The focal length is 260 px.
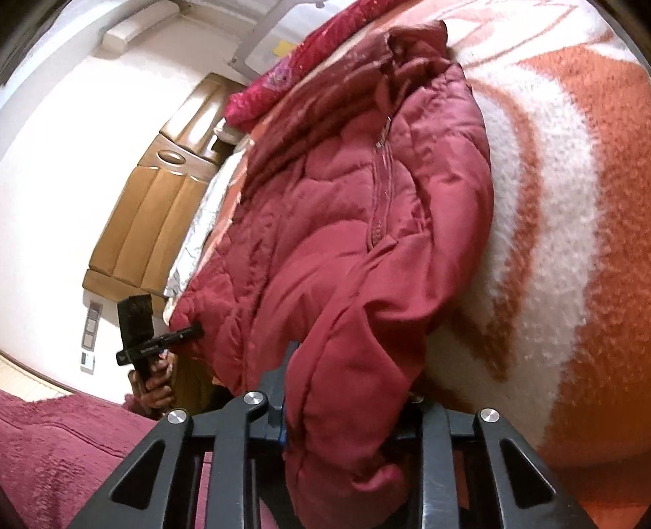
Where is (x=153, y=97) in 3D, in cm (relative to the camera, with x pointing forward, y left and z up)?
(116.2, 113.5, 113.3)

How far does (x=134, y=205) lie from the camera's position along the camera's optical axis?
3.486 feet

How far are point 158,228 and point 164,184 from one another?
10.19 inches

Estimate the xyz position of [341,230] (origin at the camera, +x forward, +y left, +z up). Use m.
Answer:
(0.167, -0.010, 0.022)

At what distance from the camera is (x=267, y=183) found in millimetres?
392

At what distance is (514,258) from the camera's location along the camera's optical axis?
10.4 centimetres

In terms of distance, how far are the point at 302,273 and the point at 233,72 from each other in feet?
6.721

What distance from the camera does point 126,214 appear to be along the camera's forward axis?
40.60 inches

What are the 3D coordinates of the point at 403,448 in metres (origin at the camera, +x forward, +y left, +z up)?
(0.066, -0.026, -0.059)

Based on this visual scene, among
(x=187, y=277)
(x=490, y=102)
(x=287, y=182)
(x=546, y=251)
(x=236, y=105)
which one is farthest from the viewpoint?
(x=236, y=105)

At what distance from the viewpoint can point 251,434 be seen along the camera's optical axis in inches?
2.50

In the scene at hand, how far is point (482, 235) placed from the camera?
9.4cm

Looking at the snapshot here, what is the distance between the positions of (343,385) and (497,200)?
0.429 feet

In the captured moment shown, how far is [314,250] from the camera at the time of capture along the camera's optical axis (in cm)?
17.5

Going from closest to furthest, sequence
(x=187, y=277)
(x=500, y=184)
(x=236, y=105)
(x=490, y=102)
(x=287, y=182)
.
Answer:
1. (x=500, y=184)
2. (x=490, y=102)
3. (x=287, y=182)
4. (x=187, y=277)
5. (x=236, y=105)

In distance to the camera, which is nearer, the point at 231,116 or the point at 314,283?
the point at 314,283

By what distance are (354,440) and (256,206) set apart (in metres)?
0.367

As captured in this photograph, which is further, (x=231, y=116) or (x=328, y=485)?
(x=231, y=116)

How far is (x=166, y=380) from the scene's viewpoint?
0.358 m

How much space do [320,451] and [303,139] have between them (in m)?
0.338

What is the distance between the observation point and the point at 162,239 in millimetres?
1127

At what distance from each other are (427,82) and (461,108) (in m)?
0.091
